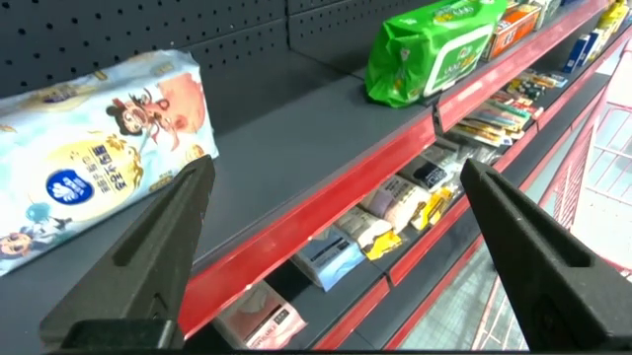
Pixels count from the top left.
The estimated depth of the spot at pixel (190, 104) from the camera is 0.309 m.
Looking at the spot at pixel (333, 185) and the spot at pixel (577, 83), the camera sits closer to the spot at pixel (333, 185).
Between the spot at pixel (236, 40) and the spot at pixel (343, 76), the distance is 0.187 m.
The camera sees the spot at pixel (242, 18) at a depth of 0.524 m.
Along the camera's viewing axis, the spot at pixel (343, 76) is 0.519 m out.
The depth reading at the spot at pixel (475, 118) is 1.107 m.
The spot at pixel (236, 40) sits 0.535 m from the camera.
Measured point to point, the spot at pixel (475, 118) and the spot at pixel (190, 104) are 1.052 m apart.
